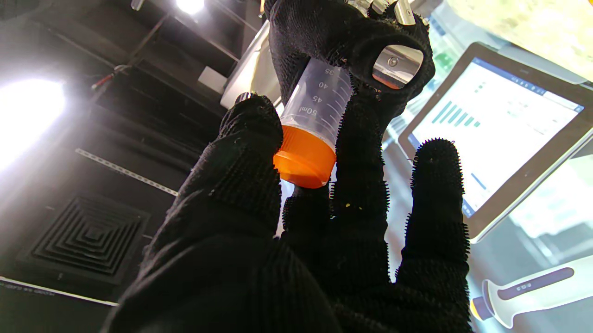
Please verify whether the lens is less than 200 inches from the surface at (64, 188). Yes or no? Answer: Yes.
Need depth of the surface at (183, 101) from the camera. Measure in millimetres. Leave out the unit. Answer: 3902
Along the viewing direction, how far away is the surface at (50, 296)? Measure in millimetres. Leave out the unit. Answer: 1557
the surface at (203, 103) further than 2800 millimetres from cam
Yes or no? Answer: Yes.
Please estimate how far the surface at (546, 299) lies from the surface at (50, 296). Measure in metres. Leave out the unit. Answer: 2.339
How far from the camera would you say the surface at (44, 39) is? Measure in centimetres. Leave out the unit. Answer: 298.6
